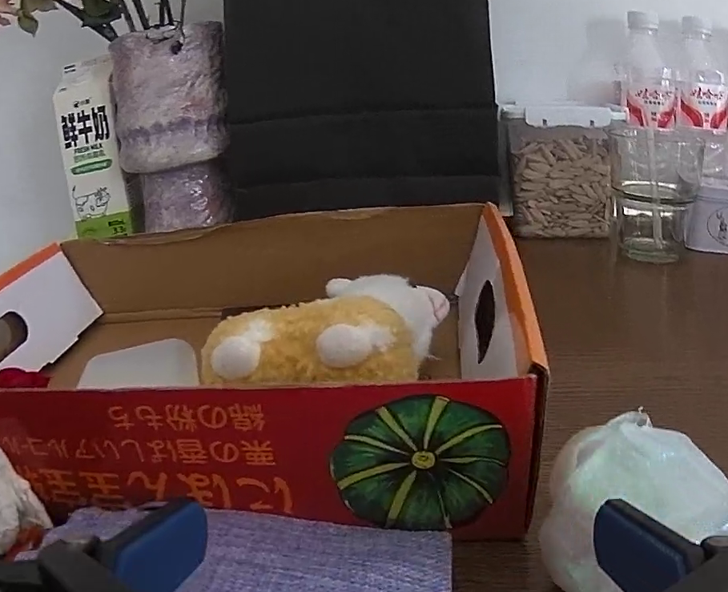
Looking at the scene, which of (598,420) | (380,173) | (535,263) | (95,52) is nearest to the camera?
(598,420)

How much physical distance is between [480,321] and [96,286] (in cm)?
30.5

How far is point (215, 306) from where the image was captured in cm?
43.5

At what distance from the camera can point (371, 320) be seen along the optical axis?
0.851 feet

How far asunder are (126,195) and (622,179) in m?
0.522

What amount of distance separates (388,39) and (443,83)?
6.6 centimetres

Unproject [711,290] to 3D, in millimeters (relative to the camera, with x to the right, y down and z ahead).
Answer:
(269, -10, 408)

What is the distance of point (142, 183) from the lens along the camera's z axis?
24.26 inches

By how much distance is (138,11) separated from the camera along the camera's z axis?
1.720ft

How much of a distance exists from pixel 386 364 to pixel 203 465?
91mm

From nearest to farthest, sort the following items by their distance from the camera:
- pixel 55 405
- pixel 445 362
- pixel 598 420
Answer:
pixel 55 405 < pixel 598 420 < pixel 445 362

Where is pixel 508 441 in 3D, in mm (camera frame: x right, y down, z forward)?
(46, 46, 183)

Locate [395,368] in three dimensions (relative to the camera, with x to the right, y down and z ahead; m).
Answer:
(0.013, 0.031, 0.257)

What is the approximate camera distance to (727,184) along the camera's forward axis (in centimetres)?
47.6

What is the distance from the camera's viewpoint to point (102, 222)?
2.123ft

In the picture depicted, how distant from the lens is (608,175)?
51.5 cm

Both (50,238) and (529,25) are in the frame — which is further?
(50,238)

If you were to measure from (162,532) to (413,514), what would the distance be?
0.372 feet

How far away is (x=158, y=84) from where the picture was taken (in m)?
0.550

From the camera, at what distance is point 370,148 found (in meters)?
0.550

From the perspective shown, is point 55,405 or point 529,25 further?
point 529,25

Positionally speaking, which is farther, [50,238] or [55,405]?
[50,238]

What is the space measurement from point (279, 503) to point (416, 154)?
0.402m
